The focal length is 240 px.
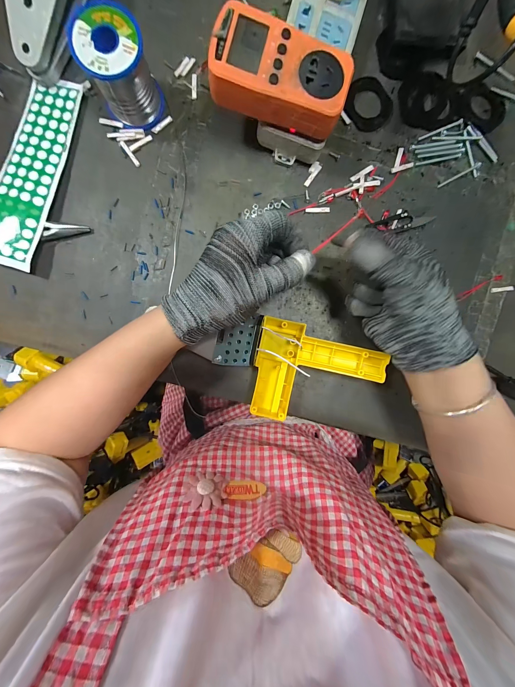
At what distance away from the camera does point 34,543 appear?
0.552ft

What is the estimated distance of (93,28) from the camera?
22.4cm

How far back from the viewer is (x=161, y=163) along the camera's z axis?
0.29m

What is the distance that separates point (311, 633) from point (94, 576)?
14.0 centimetres

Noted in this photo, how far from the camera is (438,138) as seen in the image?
11.73 inches

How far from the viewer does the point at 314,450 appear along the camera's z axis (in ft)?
0.93

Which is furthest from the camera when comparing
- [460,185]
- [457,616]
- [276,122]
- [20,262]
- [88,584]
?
[460,185]

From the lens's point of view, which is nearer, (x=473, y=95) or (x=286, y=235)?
(x=286, y=235)

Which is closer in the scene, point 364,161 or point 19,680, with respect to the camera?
point 19,680

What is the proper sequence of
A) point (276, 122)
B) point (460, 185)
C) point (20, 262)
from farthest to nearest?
point (460, 185), point (20, 262), point (276, 122)

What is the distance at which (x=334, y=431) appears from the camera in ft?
1.30

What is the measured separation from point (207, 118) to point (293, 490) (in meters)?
0.42

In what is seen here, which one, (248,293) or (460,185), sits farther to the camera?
(460,185)

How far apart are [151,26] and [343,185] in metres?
0.29

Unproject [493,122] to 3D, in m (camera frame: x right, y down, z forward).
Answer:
(0.293, -0.273, 0.301)

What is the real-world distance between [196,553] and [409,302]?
0.808 ft

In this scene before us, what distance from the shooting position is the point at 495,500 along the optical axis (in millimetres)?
227

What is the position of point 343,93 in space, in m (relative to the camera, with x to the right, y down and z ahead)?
(0.080, -0.233, 0.226)

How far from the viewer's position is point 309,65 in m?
0.22

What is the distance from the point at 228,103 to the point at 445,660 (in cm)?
45.4

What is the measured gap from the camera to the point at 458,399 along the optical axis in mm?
215

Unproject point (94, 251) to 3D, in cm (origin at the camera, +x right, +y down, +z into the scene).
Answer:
(-19.7, -11.1, 29.5)

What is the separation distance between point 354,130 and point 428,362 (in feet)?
0.96
